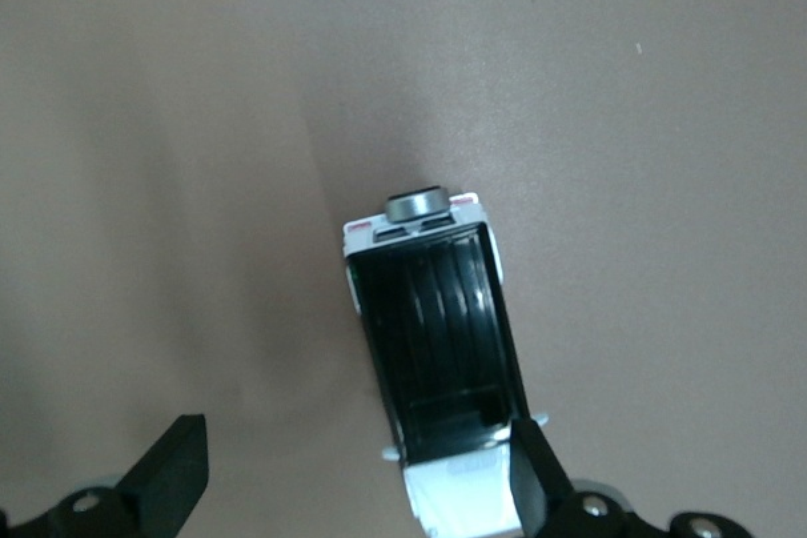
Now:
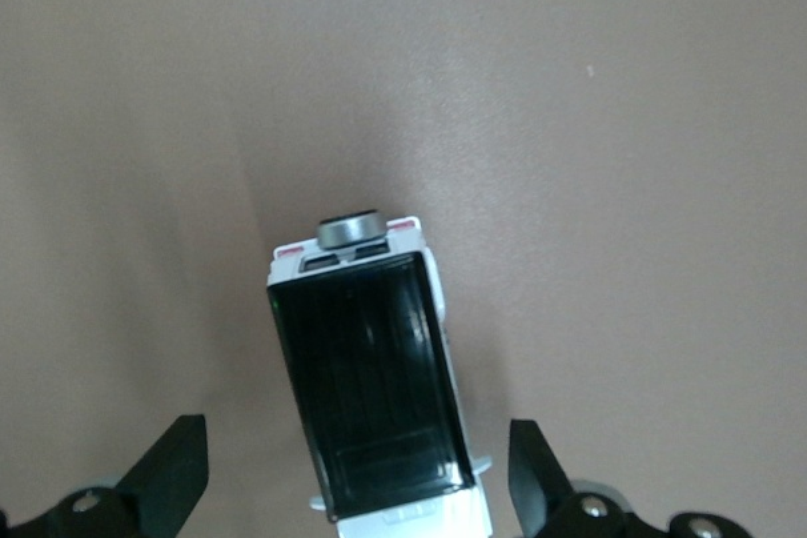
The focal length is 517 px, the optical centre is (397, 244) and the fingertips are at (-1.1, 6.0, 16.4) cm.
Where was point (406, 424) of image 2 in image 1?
[472, 380]
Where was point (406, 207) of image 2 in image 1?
[462, 182]
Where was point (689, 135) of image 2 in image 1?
[737, 107]
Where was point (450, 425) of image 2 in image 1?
[512, 382]
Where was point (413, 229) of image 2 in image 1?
[473, 203]
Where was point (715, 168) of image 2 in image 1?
[763, 139]
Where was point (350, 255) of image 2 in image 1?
[418, 227]
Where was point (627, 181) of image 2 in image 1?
[675, 154]
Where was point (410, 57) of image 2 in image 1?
[466, 41]
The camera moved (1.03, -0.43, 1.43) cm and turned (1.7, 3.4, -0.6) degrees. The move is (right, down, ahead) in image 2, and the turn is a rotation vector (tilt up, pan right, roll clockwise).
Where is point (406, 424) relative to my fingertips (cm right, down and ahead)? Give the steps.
Same point in image 1: (472, 380)
Lens distortion: small
With the camera's turn undone = (472, 380) rotated by (-1.7, -3.4, 0.6) degrees = (440, 396)
Parallax in x = 440 - 406 = 34 px
Pixels from centre = 440 - 397 = 43 px
Depth = (focal length * move right - pixels from centre * move ahead) / parallax = (517 * 1.03 - 43 * 1.43) / 34 = (532.51 - 61.49) / 34 = 471.02 / 34 = 13.9 cm
Right of the camera = (x - centre x) * depth / focal length = (406 - 397) * 13.9 / 517 = 0.2 cm
Down from the camera = (y - centre y) * depth / focal length = (424 - 244) * 13.9 / 517 = 4.8 cm
Offset = (right, down, depth) - fingertips = (0.2, 4.8, 13.9) - (-1.1, 6.0, 16.4) = (1.3, -1.2, -2.5) cm
Between the fingers? maybe
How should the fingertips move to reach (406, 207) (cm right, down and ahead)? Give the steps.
Same point in image 1: (462, 182)
Lens distortion: small
With the camera's turn undone = (462, 182) rotated by (-1.7, -3.4, 0.6) degrees = (431, 198)
Parallax in x = 431 - 406 = 25 px
Pixels from centre = 431 - 397 = 34 px
Depth = (focal length * move right - pixels from centre * move ahead) / parallax = (517 * 1.03 - 34 * 1.43) / 25 = (532.51 - 48.62) / 25 = 483.89 / 25 = 19.4 cm
Right of the camera = (x - centre x) * depth / focal length = (406 - 397) * 19.4 / 517 = 0.3 cm
Down from the camera = (y - centre y) * depth / focal length = (207 - 244) * 19.4 / 517 = -1.4 cm
Offset = (right, down, depth) - fingertips = (0.3, -1.4, 19.4) - (-1.1, 6.0, 16.4) = (1.4, -7.4, 3.0) cm
Between the fingers? no
